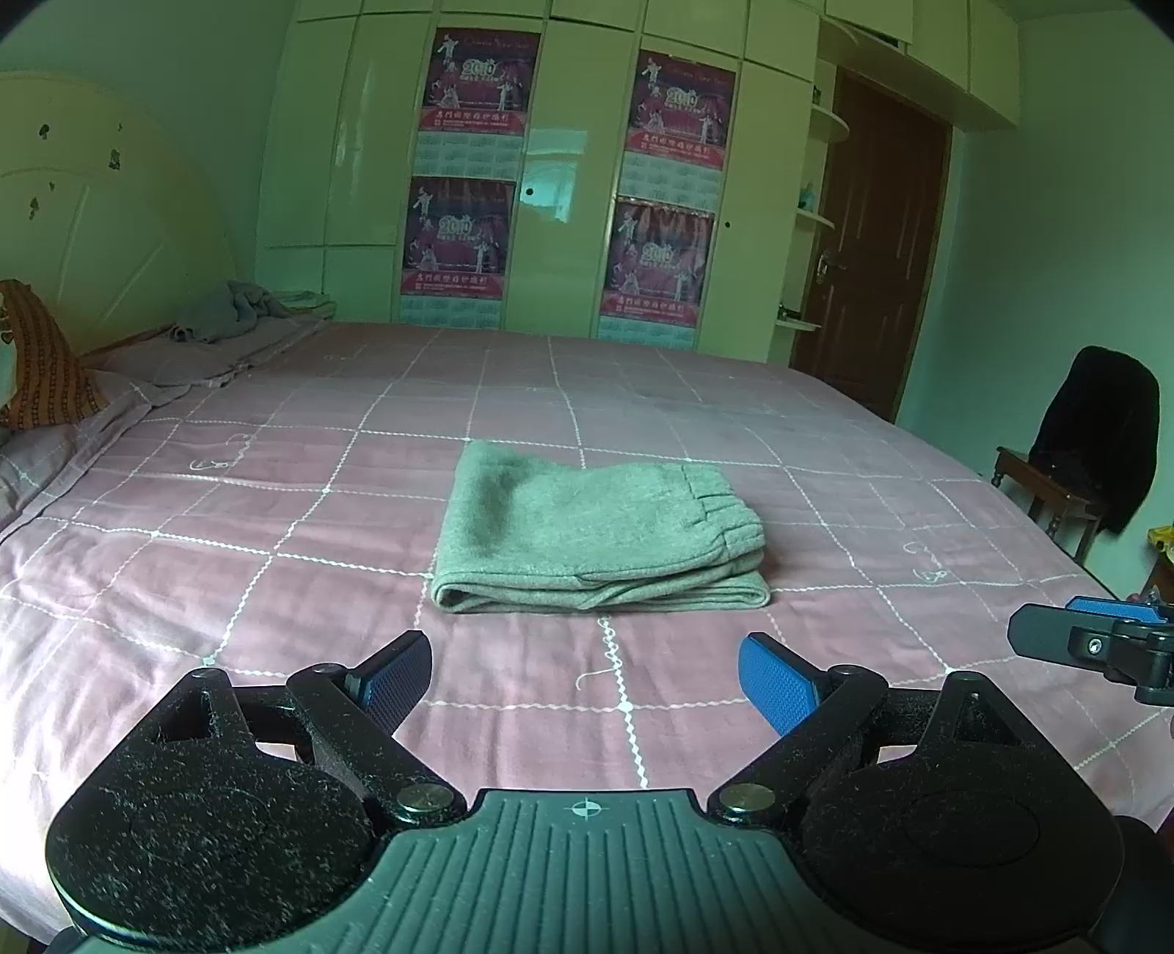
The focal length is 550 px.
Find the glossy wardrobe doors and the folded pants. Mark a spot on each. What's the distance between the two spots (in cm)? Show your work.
Glossy wardrobe doors: at (557, 175), depth: about 175.5 cm
Folded pants: at (599, 543), depth: about 50.2 cm
Offset in the image plane: about 126.1 cm
Depth offset = 175.5 - 50.2 = 125.3 cm
Total distance = sqrt(offset in the image plane^2 + depth offset^2) = sqrt(126.1^2 + 125.3^2) = 177.8 cm
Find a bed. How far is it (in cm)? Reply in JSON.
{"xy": [219, 514], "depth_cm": 51.2}
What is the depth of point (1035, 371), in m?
1.90
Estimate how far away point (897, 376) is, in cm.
281.7
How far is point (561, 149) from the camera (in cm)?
170.8
